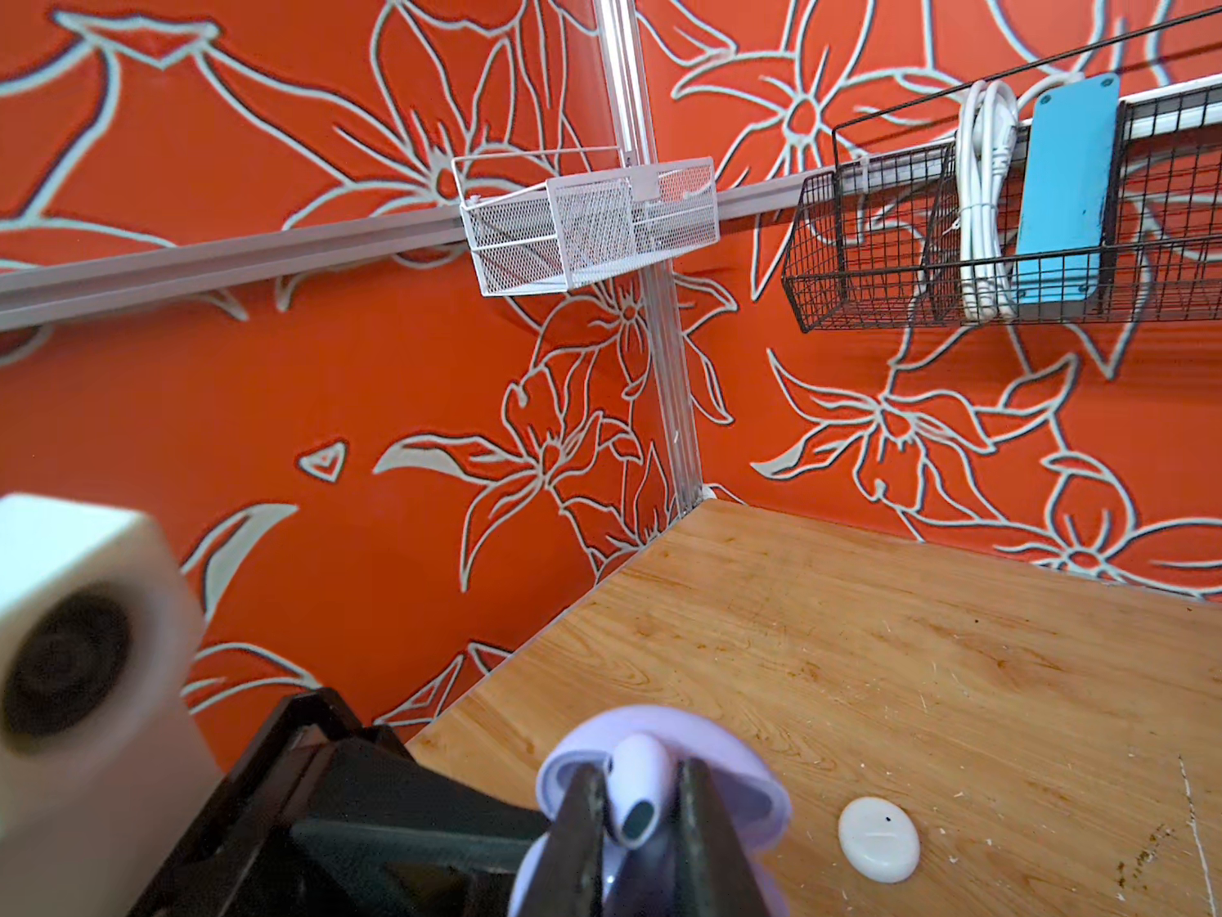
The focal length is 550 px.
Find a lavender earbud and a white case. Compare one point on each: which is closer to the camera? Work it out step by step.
Lavender earbud: at (640, 778), depth ≈ 8.8 cm
White case: at (878, 839), depth ≈ 35.7 cm
Compare the depths: 8.8 < 35.7
Closer to the camera: lavender earbud
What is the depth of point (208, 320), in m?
0.432
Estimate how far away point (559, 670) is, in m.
0.586
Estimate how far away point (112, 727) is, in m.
0.081
